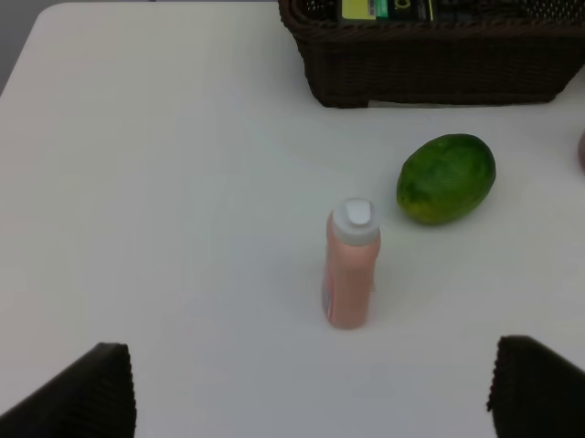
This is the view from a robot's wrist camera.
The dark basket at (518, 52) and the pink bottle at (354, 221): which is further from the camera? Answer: the dark basket
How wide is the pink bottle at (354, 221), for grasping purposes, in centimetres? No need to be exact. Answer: 3 cm
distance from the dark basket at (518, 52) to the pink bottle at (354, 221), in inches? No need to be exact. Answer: 10 in
